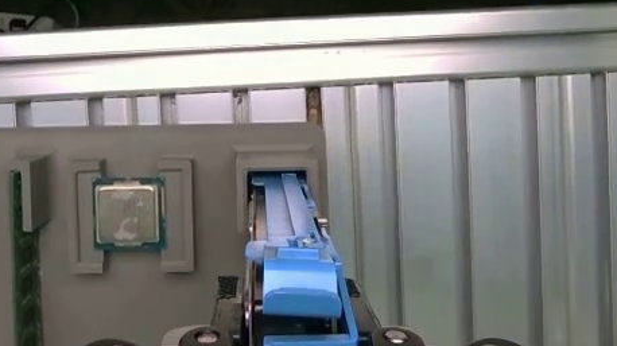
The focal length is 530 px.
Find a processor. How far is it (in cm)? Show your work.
Location: (128, 213)
Edges: (93, 214), (163, 214)
Span in the image = 163 - 93 = 70 px
Real span ≈ 3.6 cm
Depth = focal length * real span / span in the image = 530 * 3.6 / 70 = 27.3 cm
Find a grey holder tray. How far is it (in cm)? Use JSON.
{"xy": [204, 150], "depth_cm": 28.4}
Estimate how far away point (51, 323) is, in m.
0.28
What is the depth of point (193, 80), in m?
0.29
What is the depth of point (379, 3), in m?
1.12
